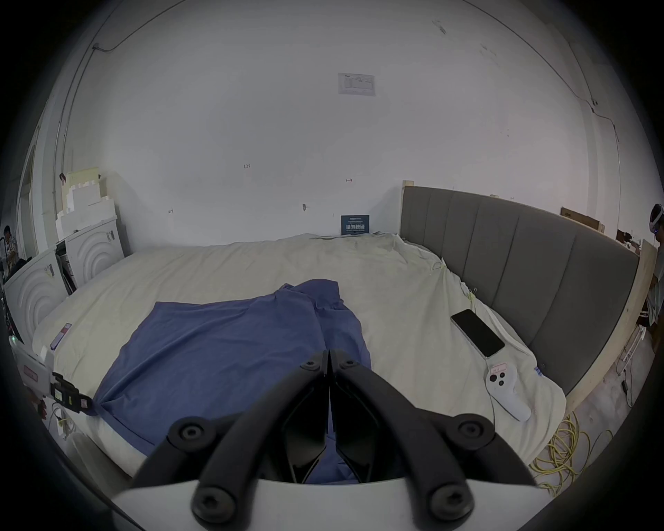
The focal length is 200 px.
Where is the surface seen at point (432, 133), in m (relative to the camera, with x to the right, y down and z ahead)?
(0.655, -0.868, 0.983)

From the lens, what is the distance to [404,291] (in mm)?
540

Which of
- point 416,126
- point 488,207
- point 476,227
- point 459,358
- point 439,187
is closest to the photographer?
point 459,358

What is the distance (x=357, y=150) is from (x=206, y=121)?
3.254 feet

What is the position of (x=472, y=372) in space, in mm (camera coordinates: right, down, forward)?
(274, 207, 283)

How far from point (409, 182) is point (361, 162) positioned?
1.006ft

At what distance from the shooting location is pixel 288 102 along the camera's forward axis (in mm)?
869

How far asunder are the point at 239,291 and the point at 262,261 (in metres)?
0.239

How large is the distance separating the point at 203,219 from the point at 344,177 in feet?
3.132

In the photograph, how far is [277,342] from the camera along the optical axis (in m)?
0.390

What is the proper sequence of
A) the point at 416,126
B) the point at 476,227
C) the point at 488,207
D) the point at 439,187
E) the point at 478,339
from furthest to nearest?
the point at 439,187
the point at 416,126
the point at 476,227
the point at 488,207
the point at 478,339

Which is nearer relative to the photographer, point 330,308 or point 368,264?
point 330,308

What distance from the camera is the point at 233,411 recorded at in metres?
0.241

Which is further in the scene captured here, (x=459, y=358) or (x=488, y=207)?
(x=488, y=207)

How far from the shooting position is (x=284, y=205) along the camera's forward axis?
1.128 meters

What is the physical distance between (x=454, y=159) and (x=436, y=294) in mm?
1124

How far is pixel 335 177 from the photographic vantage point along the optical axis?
108.5 cm

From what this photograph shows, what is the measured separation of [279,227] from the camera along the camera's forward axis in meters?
1.179

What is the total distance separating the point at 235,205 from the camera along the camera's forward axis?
1096 millimetres

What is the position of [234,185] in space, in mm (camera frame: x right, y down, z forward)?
(-601, -497, 1046)

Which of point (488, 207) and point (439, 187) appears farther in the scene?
point (439, 187)

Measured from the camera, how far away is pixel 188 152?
91.4 cm

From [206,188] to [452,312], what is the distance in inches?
55.48
